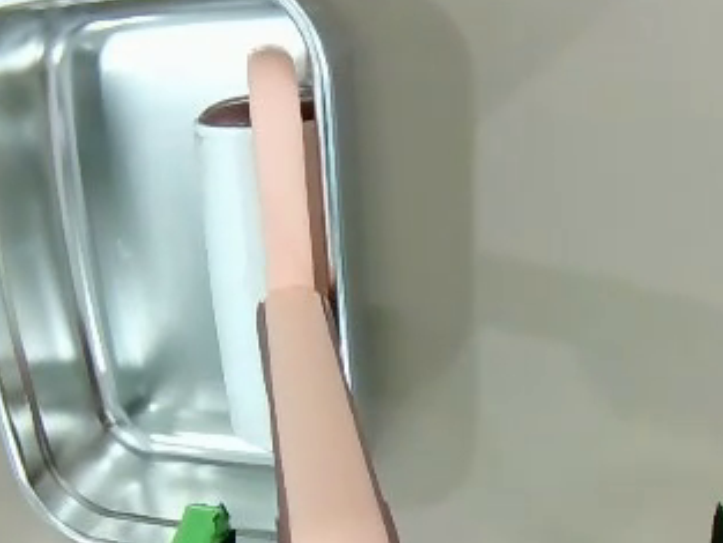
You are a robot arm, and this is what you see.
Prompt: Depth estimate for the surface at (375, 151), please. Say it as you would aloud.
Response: two hundred sixty-five millimetres

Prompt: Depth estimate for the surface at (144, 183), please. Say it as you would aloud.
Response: two hundred eighty-nine millimetres

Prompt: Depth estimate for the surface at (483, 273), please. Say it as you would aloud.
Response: two hundred seventy millimetres

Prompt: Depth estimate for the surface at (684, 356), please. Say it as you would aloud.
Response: two hundred sixty-two millimetres

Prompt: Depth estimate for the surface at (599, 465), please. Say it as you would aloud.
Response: two hundred eighty-four millimetres

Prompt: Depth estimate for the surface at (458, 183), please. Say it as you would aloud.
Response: two hundred sixty-two millimetres

